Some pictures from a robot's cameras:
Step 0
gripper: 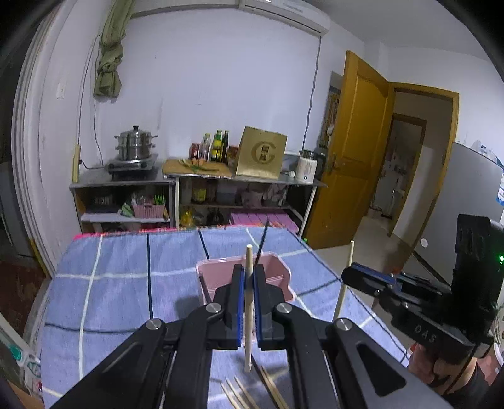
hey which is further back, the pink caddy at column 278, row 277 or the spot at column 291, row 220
The spot at column 291, row 220
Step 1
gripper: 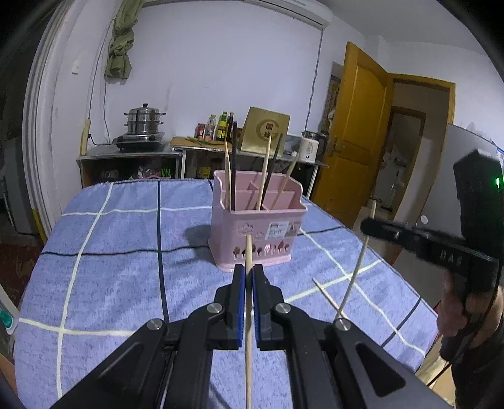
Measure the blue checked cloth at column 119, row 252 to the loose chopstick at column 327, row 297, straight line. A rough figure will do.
369 millimetres
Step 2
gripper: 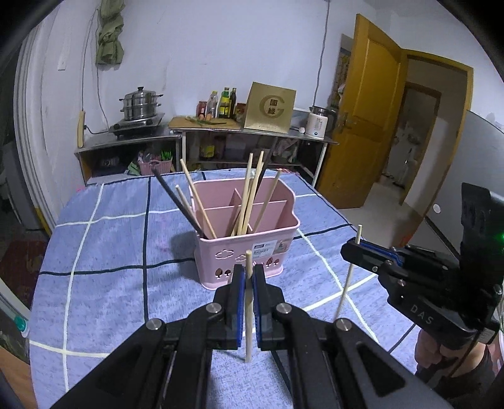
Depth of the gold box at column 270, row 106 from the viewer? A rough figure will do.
1042 millimetres
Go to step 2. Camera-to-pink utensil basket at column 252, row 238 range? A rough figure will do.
250 millimetres
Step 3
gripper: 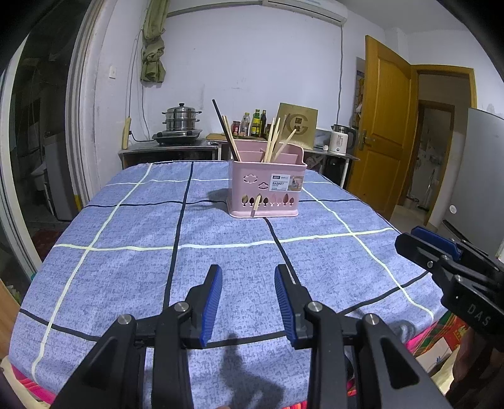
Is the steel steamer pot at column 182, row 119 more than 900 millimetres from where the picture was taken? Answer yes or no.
Yes
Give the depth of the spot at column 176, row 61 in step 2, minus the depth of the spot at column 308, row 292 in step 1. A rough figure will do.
720 millimetres
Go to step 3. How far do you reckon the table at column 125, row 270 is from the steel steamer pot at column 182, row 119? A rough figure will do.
1334 millimetres
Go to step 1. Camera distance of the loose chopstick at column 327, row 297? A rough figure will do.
288 millimetres
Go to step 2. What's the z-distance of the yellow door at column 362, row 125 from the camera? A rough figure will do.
1325 millimetres
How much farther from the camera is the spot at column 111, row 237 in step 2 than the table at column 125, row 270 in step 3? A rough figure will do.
108 millimetres
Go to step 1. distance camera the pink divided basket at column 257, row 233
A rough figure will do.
300 millimetres
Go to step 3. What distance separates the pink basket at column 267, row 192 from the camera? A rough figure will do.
369 millimetres
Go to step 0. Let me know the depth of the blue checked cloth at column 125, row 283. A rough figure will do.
367 millimetres
